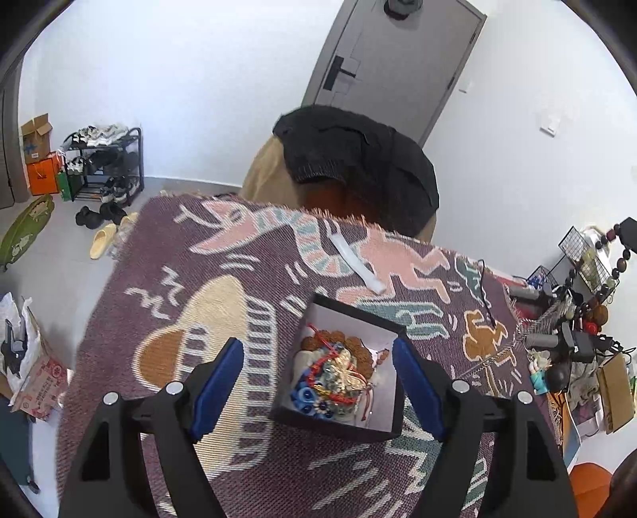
<question>Next: depth of the spot at pixel x=163, y=140 minus depth of the spot at pixel x=213, y=273. I need it in inches.</question>
<answer>36.4</answer>
<question>Next: depth of the spot at pixel x=111, y=220 minus depth of the spot at pixel x=460, y=371. I need it in inches.</question>
<answer>31.3</answer>
<question>Next: depth of the spot at pixel x=444, y=242 minus depth of the spot at pixel x=181, y=375. I need it in inches.</question>
<answer>42.2</answer>
